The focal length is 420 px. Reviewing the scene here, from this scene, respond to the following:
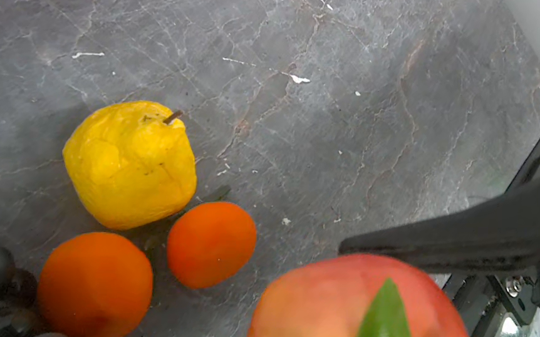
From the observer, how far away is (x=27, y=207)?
0.217 meters

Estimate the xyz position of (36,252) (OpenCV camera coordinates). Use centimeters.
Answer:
(-10.0, 3.4, 21.3)

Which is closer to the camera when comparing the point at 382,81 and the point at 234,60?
the point at 234,60

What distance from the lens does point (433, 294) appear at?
3.24 inches

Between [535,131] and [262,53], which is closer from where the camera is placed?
[262,53]

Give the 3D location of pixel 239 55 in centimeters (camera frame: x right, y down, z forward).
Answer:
(-1.9, -7.3, 29.6)

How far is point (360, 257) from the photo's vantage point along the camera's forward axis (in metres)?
0.091

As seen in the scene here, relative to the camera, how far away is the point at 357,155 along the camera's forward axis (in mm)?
316

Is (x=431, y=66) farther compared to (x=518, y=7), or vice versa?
(x=518, y=7)

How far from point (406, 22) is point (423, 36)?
2.3cm

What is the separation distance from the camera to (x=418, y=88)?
37.8 cm

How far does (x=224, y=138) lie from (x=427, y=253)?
0.186 m

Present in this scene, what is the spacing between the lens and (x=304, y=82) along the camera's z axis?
0.316 meters

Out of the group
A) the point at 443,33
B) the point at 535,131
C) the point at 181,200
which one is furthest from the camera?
the point at 535,131

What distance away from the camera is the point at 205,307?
0.775 ft

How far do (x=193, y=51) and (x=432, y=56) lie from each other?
0.251 meters

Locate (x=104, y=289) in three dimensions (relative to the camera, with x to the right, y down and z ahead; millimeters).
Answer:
(-63, 44, 184)

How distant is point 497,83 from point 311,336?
0.476 m

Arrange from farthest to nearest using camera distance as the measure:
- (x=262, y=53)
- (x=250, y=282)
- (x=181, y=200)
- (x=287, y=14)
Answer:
(x=287, y=14) → (x=262, y=53) → (x=250, y=282) → (x=181, y=200)

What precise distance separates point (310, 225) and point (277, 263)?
0.034 metres

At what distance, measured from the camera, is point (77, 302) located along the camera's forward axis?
0.183 meters

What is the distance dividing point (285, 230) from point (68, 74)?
0.143 metres

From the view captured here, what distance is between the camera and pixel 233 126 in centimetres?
27.7
